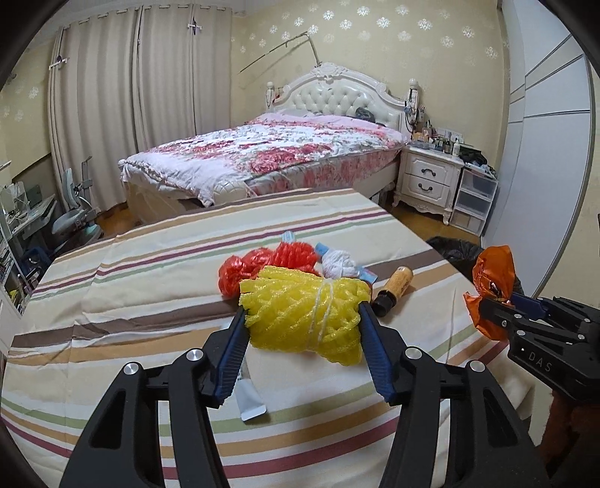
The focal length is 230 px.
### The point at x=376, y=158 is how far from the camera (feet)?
4.3

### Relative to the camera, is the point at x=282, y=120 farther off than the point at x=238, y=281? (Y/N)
Y

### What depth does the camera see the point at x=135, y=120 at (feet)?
5.7

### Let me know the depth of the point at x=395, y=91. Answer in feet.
5.6

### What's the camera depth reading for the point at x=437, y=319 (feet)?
0.7

